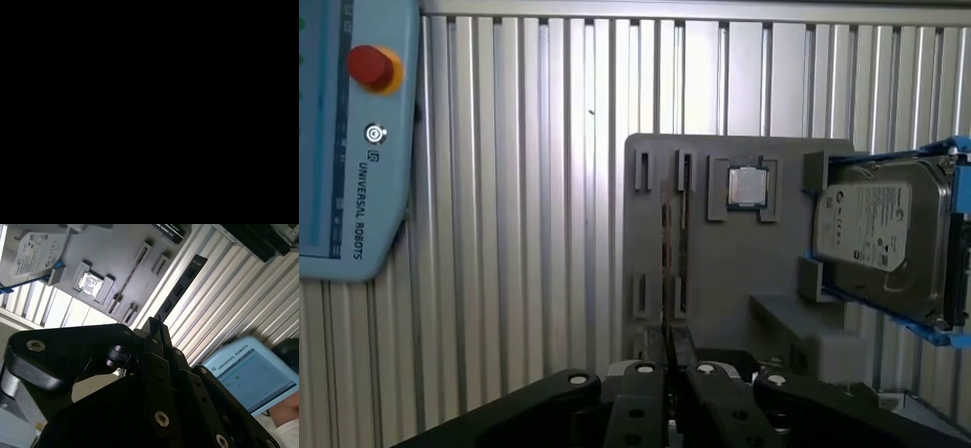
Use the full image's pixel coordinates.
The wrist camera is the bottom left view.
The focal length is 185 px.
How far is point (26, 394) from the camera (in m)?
0.065
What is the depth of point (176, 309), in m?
0.375
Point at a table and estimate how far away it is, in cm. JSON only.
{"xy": [224, 294], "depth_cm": 35.8}
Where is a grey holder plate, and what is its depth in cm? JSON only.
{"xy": [116, 252], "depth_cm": 31.8}
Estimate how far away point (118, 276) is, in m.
0.337
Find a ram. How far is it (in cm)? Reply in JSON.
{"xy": [184, 282], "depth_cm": 14.0}
